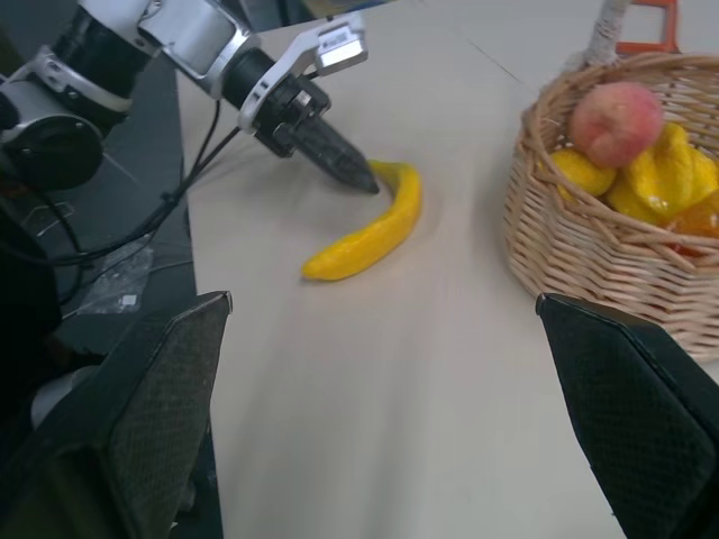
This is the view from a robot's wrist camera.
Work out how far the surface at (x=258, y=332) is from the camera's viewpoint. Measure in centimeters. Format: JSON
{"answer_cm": 32.5}
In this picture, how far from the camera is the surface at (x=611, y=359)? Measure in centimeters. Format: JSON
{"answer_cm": 7.3}
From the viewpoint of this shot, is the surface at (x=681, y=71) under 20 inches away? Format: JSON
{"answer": true}
